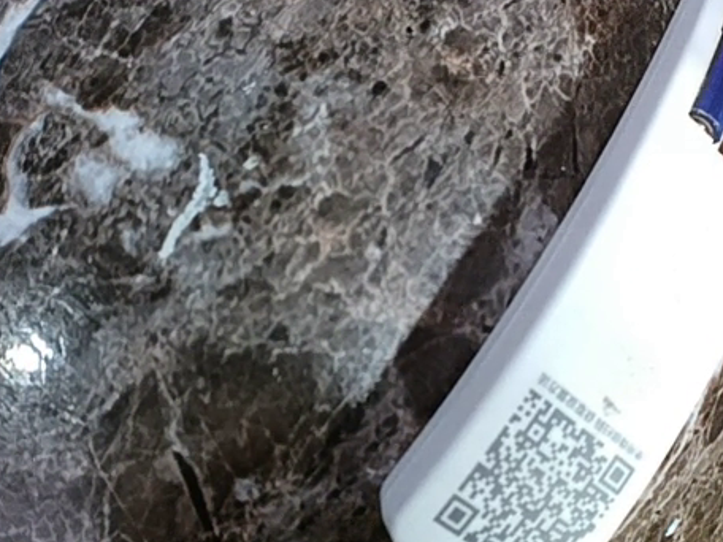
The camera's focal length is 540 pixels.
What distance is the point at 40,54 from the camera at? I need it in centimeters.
7.8 cm
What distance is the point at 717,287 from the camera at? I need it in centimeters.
8.8 cm
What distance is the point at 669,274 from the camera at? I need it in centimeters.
8.4 cm
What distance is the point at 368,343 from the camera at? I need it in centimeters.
9.4 cm
